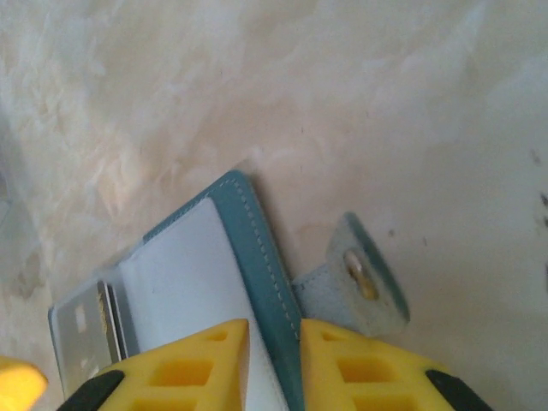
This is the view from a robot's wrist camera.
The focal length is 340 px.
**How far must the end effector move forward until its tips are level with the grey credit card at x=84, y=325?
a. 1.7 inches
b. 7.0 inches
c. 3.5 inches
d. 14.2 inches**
a

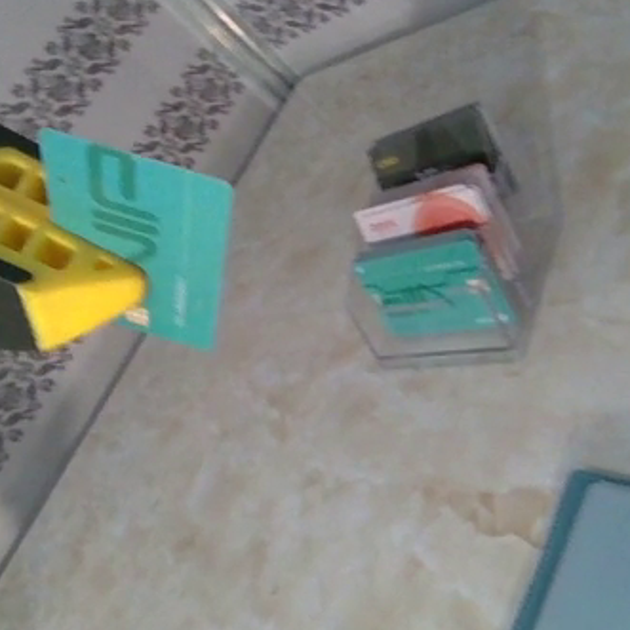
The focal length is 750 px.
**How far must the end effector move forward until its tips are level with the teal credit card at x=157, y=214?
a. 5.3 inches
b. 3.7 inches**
a

